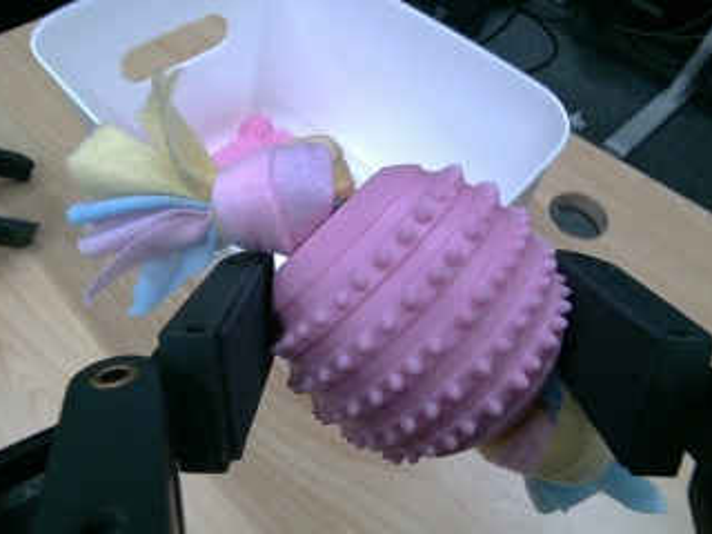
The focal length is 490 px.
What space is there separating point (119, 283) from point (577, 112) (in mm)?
1473

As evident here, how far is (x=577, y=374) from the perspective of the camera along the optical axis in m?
0.085

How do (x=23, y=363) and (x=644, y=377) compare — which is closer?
(x=644, y=377)

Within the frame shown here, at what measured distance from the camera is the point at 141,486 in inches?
1.96

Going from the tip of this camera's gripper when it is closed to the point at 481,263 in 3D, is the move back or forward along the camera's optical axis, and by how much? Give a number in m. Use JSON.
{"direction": "back", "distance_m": 0.033}

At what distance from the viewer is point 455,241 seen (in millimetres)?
79

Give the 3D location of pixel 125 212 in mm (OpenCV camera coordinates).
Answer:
(-52, -12, 112)

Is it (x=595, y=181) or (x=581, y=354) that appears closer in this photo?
(x=581, y=354)

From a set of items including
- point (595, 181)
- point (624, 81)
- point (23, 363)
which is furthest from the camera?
point (624, 81)

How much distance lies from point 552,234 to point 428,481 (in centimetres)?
21.8

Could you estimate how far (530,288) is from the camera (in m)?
0.081

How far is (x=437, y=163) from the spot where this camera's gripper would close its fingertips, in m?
0.252

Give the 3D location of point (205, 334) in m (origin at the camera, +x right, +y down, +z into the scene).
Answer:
(-0.021, 0.009, 0.067)

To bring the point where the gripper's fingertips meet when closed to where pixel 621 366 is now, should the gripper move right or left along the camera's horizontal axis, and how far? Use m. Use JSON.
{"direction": "right", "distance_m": 0.029}

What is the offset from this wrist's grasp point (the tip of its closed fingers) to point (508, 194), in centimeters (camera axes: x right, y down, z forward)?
(8.2, -5.1, 18.6)

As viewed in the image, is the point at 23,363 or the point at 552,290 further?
the point at 23,363

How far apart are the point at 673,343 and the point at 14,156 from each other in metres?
0.448

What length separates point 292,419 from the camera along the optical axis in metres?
0.302

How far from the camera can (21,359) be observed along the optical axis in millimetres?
319

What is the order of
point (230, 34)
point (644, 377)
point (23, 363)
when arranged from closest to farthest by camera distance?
point (644, 377) → point (23, 363) → point (230, 34)

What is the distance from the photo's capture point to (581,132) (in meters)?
1.407

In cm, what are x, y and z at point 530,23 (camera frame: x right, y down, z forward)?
(62.5, -87.1, 169.6)

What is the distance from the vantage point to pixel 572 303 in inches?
3.42

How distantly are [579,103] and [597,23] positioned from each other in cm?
24.2

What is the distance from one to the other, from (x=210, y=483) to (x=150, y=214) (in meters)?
0.220

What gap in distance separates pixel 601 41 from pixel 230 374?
199.1 cm

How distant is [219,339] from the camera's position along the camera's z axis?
0.227ft
